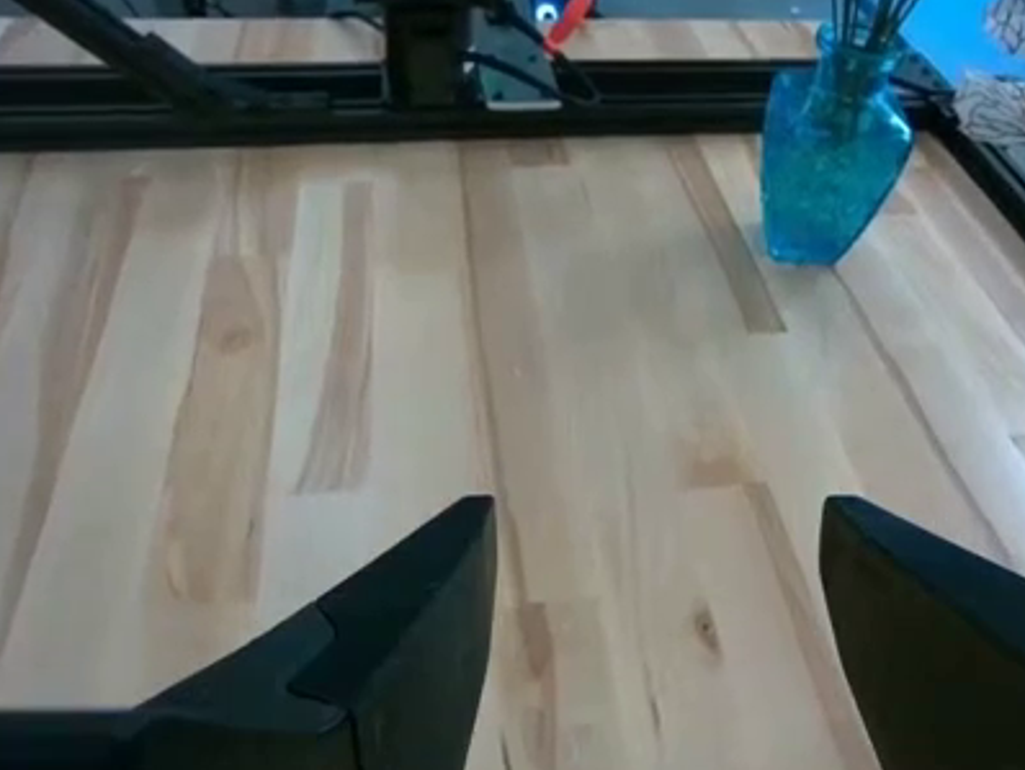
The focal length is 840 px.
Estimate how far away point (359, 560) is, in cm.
33.7
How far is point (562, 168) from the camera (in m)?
0.544
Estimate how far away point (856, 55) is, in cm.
41.8
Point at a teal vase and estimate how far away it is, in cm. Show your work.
Location: (838, 137)
Endpoints: (817, 262), (853, 47)
Size in the image = √((853 - 817)² + (262 - 47)²) = 218 px
Physical size ≈ 11.9 cm
Depth = focal length · physical size / size in the image = 840 · 11.9 / 218 = 45.9 cm
